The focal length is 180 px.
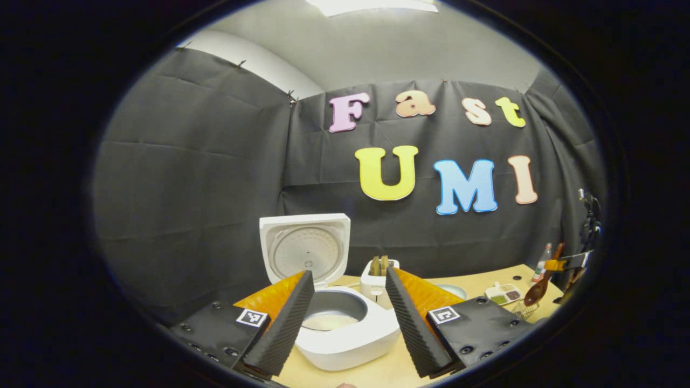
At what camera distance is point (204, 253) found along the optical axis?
547 millimetres

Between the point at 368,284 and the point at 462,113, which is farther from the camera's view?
the point at 462,113

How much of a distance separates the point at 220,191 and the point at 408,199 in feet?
3.23

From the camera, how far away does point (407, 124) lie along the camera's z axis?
95.3 cm

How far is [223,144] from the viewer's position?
0.72 meters

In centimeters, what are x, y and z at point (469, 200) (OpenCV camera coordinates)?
(66.6, 2.3, 74.8)

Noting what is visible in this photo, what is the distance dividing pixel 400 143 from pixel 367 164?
0.25 m

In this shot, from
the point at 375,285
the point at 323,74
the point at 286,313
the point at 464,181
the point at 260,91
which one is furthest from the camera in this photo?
the point at 323,74

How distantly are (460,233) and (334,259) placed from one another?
67.2 centimetres

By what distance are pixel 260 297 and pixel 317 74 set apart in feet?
12.03

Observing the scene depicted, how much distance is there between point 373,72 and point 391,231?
295.0 centimetres

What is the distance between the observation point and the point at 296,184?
3.703 feet

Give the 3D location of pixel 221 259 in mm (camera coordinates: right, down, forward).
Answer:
(-597, 347, 623)

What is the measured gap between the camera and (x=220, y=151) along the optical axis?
706 mm

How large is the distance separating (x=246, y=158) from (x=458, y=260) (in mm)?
1356

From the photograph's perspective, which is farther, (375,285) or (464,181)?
(464,181)

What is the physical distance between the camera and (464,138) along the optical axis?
2.626 feet

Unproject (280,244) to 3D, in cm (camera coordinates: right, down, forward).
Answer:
(-16.2, 13.7, 39.3)

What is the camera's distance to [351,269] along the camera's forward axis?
926 millimetres

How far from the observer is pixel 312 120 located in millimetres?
1221

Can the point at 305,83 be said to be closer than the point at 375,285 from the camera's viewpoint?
No

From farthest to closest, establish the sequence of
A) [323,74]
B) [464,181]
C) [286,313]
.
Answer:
[323,74], [464,181], [286,313]

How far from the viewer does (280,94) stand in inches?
48.01
